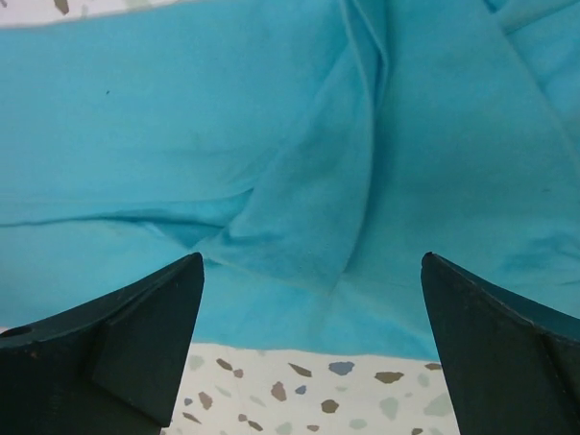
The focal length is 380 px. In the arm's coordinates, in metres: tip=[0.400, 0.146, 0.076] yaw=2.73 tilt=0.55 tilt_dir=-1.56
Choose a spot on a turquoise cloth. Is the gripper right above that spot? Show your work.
Turquoise cloth: at (310, 133)
Spot straight below the gripper: (339, 211)
Error right in the picture ≈ -0.016 m
Error up in the picture ≈ 0.040 m
Picture right, in the arm's axes = (cos(yaw), sin(yaw)) = (cos(2.73), sin(2.73)) = (-0.916, 0.400)
Picture up, in the arm's axes = (-sin(yaw), cos(yaw)) = (-0.400, -0.916)
Move = error right * picture right + error up * picture up = -0.016 * (-0.916, 0.400) + 0.040 * (-0.400, -0.916) = (-0.001, -0.043) m
Target = tip + move = (0.400, 0.146) + (-0.001, -0.043) = (0.399, 0.103) m
Length of the move = sqrt((-0.001)^2 + (-0.043)^2) = 0.043 m
Lined up (within 0.02 m)? 0.043 >= 0.02, so no
